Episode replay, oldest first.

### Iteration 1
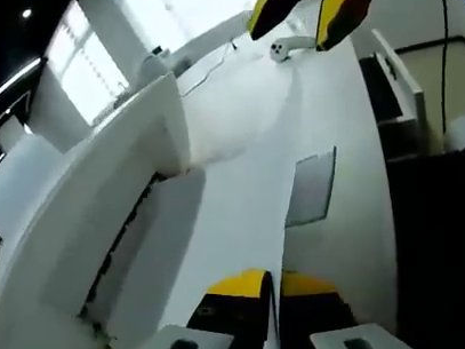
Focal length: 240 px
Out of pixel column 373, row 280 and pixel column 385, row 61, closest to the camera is pixel column 373, row 280.
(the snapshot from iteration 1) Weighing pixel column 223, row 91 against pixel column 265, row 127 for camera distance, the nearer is pixel column 265, row 127.

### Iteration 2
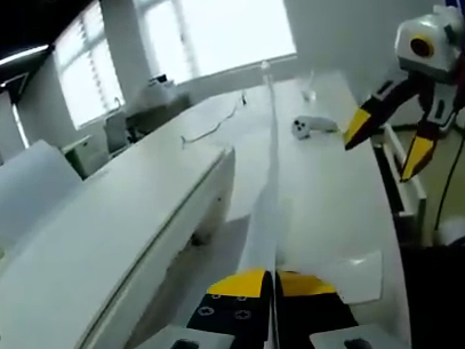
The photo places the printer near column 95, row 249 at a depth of 20.2 cm.
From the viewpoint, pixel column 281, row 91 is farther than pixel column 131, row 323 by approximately 120.6 cm.
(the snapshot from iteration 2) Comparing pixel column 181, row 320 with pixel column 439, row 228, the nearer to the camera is pixel column 181, row 320.
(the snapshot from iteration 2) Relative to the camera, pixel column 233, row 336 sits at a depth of 6.2 cm.

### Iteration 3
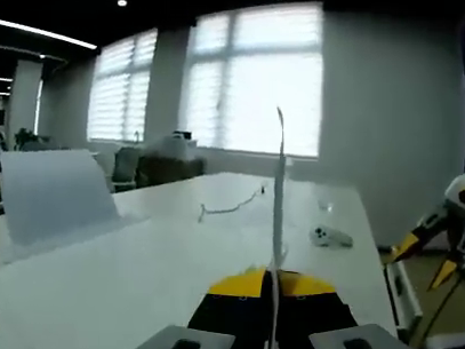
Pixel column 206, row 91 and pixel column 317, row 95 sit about 132.9 cm from each other.
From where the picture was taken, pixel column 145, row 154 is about 271.0 cm away.
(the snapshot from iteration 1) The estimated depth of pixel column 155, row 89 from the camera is 27.3 cm.

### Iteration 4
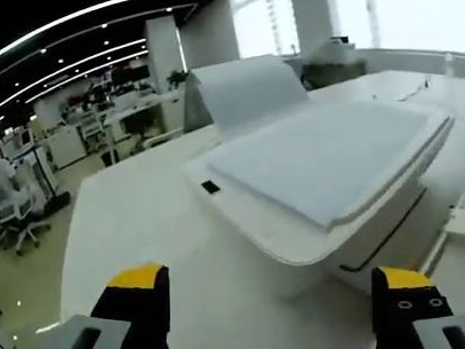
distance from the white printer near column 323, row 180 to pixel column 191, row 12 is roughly 663.4 cm
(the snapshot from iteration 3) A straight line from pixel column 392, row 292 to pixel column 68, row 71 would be 626.6 cm long.
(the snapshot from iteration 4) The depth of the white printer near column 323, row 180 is 21.4 cm.
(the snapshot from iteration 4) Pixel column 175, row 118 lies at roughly 333.0 cm from the camera.
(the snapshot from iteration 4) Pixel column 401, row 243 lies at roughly 25.5 cm from the camera.
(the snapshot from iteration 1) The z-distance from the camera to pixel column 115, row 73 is 303.0 cm.
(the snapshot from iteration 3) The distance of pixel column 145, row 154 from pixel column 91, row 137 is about 204.3 cm.
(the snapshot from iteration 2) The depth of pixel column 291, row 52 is 210.8 cm.
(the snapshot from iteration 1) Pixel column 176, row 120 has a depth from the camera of 31.9 cm.
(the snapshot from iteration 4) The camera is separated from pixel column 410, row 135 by 24.1 cm.
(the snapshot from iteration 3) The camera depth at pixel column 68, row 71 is 425.1 cm.
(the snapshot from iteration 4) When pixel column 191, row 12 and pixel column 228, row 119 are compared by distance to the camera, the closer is pixel column 228, row 119.
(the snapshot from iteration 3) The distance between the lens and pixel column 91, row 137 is 390.0 cm.
